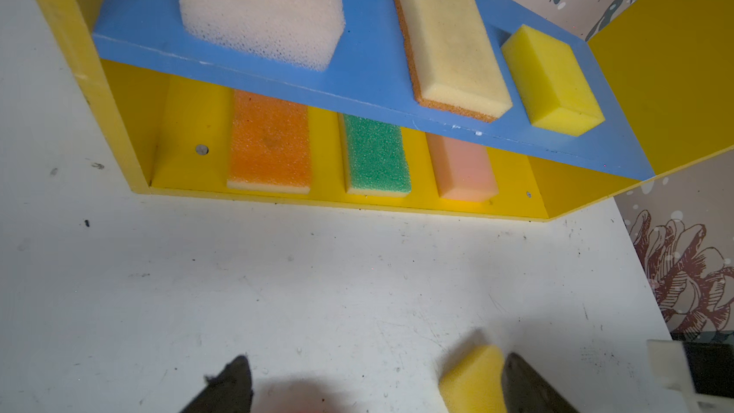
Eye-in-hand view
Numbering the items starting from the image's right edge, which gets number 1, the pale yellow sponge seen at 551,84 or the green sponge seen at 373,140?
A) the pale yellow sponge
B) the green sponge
A
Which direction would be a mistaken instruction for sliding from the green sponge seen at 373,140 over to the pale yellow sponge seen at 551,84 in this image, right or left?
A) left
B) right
A
